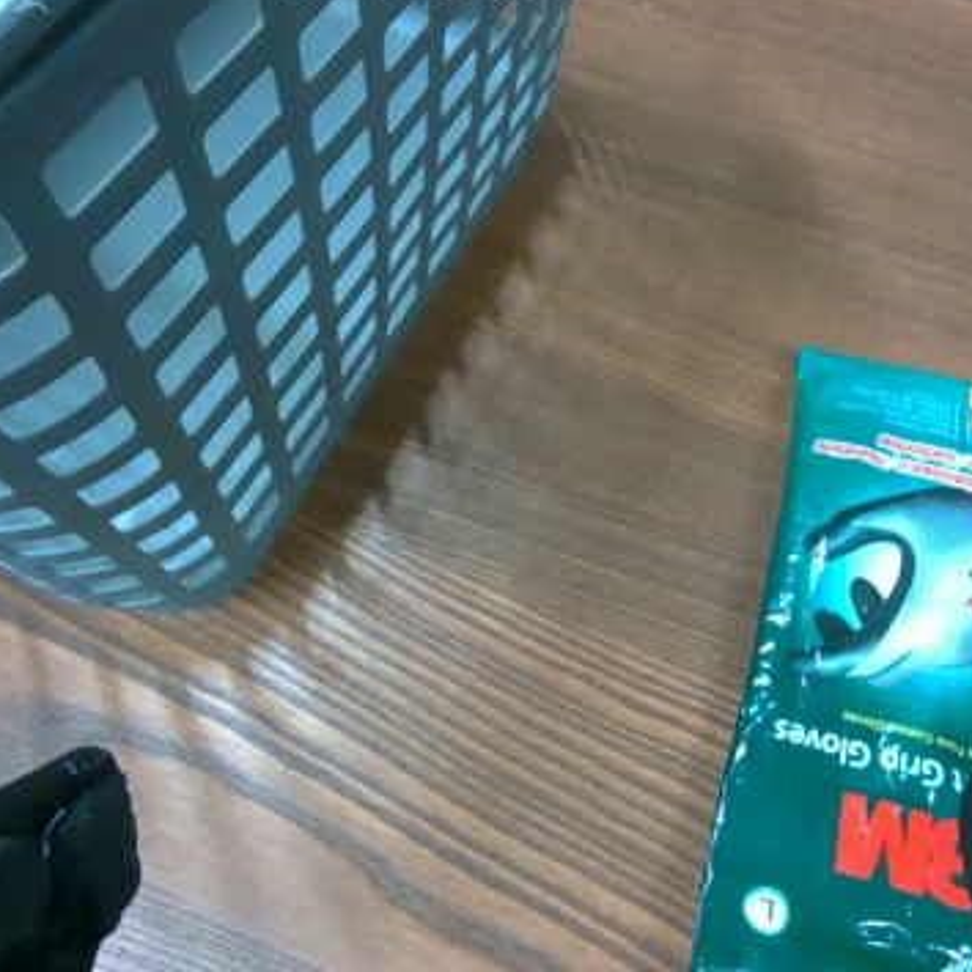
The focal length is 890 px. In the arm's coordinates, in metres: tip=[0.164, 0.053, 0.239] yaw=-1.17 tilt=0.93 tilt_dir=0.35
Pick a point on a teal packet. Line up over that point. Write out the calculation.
Teal packet: pixel (910, 665)
Spot straight below the gripper: (513, 895)
Offset right in the picture ≈ 0.156 m
Offset up in the picture ≈ 0.084 m
Picture right, in the arm's axes = (cos(yaw), sin(yaw)) = (cos(-1.17), sin(-1.17)) = (0.390, -0.921)
Picture up, in the arm's axes = (-sin(yaw), cos(yaw)) = (0.921, 0.390)
Move = offset right × picture right + offset up × picture up = 0.156 × (0.390, -0.921) + 0.084 × (0.921, 0.390) = (0.138, -0.111) m
Target = tip + move = (0.164, 0.053) + (0.138, -0.111) = (0.302, -0.058) m
Distance to move = √(0.138² + (-0.111)²) = 0.177 m
Lined up to begin with (within 0.02 m)? 0.177 ≥ 0.02, so no
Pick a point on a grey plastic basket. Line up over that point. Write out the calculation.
Grey plastic basket: pixel (56, 297)
Spot straight below the gripper: (513, 895)
Offset right in the picture ≈ -0.093 m
Offset up in the picture ≈ 0.094 m
Picture right, in the arm's axes = (cos(yaw), sin(yaw)) = (cos(-1.17), sin(-1.17)) = (0.390, -0.921)
Picture up, in the arm's axes = (-sin(yaw), cos(yaw)) = (0.921, 0.390)
Move = offset right × picture right + offset up × picture up = -0.093 × (0.390, -0.921) + 0.094 × (0.921, 0.390) = (0.050, 0.122) m
Target = tip + move = (0.164, 0.053) + (0.050, 0.122) = (0.214, 0.175) m
Distance to move = √(0.050² + 0.122²) = 0.132 m
Lined up to begin with (within 0.02 m)? 0.132 ≥ 0.02, so no
